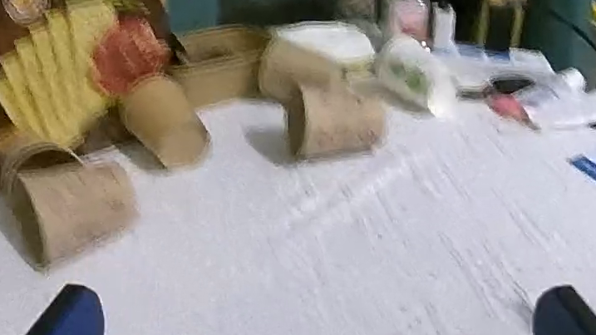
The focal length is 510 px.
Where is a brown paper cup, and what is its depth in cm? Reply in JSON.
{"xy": [158, 112], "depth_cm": 46.5}
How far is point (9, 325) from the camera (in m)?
0.286
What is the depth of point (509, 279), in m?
0.350
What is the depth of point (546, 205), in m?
0.432
